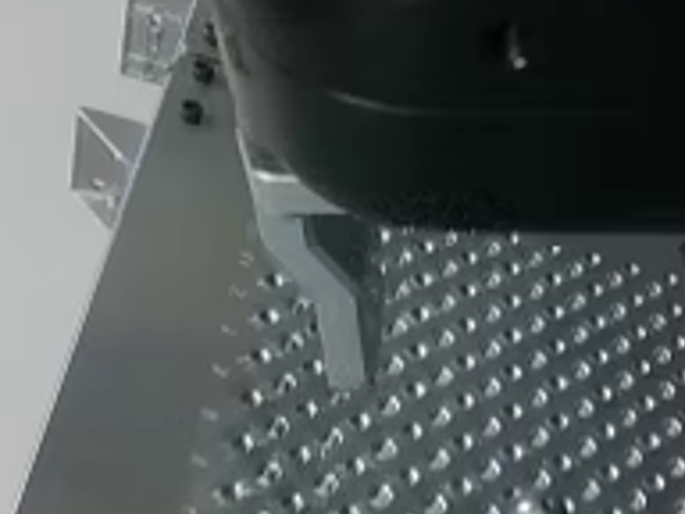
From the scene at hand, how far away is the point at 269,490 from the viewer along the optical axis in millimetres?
371

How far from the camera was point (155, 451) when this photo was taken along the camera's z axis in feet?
1.220

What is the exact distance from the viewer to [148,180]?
0.457 metres

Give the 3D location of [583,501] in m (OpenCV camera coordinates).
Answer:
(0.090, 0.092, 0.397)

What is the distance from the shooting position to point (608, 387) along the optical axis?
0.440m

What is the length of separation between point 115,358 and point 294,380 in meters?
0.063

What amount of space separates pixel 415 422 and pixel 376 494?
35 mm

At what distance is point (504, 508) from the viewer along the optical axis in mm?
387

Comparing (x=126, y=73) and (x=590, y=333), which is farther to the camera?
(x=126, y=73)

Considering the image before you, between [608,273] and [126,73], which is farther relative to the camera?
[126,73]

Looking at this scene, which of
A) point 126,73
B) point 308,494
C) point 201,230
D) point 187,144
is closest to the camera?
point 308,494

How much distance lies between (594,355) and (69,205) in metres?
0.223

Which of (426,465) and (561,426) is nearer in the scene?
(426,465)

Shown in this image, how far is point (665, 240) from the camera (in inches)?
20.24

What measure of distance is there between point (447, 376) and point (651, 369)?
9.5 centimetres

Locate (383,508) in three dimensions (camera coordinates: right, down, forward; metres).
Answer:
(0.014, 0.088, 0.375)

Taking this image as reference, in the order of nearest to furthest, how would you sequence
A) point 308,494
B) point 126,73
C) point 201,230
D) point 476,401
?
point 308,494 → point 476,401 → point 201,230 → point 126,73

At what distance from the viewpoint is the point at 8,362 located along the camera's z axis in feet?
1.289

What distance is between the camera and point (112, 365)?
0.393 m

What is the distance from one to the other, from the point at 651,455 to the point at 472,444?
0.076 m

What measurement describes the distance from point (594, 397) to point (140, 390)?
0.178 m

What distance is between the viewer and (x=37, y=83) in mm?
505

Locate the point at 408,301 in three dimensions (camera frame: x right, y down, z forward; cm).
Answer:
(2.7, 1.8, 44.7)
